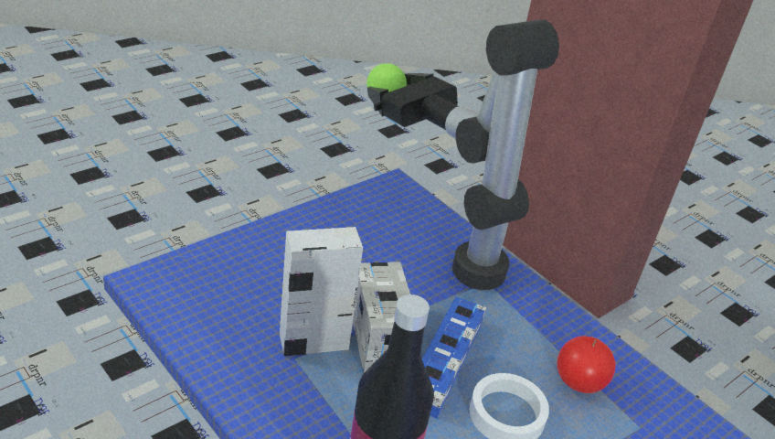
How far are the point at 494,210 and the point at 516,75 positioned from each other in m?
0.195

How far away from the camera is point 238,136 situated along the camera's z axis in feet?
10.078

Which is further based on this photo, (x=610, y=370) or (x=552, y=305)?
(x=552, y=305)

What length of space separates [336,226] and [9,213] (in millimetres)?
1643

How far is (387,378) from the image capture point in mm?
790

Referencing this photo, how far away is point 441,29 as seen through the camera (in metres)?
3.596

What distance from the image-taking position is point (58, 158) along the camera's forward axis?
9.263 feet

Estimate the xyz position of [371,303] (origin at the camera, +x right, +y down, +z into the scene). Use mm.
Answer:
(-21, 107, 1071)

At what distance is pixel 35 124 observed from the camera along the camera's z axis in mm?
2967

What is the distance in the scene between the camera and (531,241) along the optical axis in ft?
8.649

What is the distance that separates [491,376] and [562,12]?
1.450 m

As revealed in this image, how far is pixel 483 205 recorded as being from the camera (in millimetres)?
1166

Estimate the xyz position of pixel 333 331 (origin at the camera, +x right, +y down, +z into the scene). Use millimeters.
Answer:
(-71, 146, 1088)

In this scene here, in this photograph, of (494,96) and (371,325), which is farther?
(494,96)

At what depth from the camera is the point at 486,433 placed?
1028 millimetres

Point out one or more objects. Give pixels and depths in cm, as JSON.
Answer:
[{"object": "box", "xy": [319, 290], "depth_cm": 103.6}]

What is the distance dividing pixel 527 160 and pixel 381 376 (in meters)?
1.825
